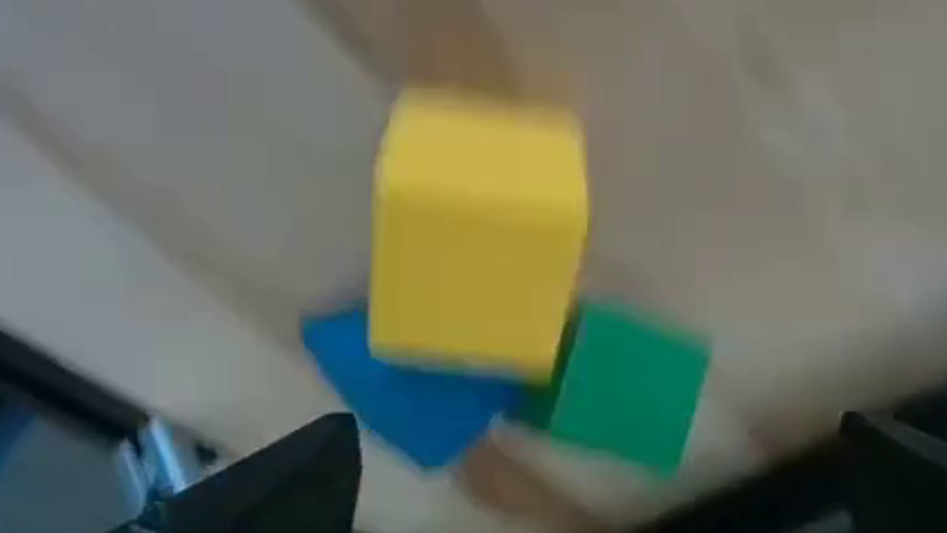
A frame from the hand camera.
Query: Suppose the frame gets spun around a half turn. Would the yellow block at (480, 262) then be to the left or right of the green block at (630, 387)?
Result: right
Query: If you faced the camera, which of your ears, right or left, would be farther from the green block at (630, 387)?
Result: right
